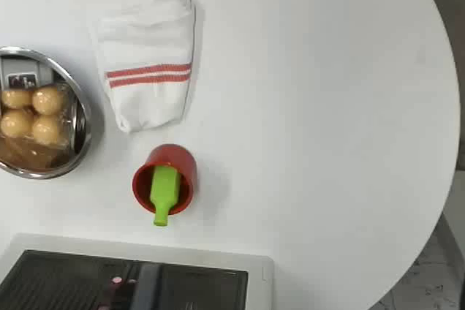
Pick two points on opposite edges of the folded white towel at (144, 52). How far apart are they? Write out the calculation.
True span ≈ 14.5 cm
Endpoints: (97, 63), (195, 42)
Apparent span = √((195 - 97)² + (63 - 42)²) = 100 px
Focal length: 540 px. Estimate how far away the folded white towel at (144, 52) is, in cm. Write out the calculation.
Distance from the camera = focal length · true span / apparent span = 540 · 14.5 / 100 = 78.3 cm
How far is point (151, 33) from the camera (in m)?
0.719
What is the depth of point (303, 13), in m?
0.693
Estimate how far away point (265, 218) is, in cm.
87.6
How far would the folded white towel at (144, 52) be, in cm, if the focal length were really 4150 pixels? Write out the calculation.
Distance from the camera = focal length · true span / apparent span = 4150 · 14.5 / 100 = 601.8 cm
